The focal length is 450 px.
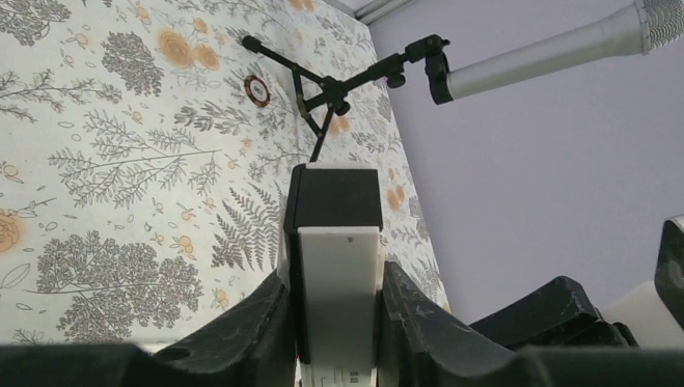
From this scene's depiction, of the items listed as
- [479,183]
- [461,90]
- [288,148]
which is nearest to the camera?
[461,90]

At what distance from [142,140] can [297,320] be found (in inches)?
13.09

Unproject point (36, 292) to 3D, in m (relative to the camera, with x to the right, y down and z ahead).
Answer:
(-0.200, 0.065, 0.290)

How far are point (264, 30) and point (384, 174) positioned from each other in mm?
304

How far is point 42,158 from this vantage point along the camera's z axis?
321mm

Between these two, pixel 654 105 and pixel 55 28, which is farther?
pixel 654 105

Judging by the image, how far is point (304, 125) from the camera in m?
0.613

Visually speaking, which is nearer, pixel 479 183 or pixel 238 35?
pixel 238 35

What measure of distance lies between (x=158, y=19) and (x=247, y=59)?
121 millimetres

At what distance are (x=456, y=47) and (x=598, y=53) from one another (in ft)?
1.462

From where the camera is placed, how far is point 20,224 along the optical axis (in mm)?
296

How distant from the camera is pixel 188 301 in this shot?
0.381 m

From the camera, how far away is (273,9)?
25.01 inches

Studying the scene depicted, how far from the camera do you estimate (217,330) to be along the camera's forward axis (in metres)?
0.085

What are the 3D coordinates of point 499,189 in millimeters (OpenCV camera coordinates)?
(286, -7, 804)

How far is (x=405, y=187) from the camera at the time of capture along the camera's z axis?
2.707ft

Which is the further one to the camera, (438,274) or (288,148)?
(438,274)

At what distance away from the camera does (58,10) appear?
36.8 centimetres

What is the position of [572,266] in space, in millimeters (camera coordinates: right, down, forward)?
(391, 123, 742)

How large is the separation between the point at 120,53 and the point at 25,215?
175 millimetres

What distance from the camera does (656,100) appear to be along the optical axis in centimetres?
67.6

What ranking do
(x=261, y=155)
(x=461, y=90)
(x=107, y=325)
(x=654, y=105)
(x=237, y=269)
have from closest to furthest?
(x=107, y=325), (x=237, y=269), (x=461, y=90), (x=261, y=155), (x=654, y=105)

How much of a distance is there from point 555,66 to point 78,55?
1.420 ft
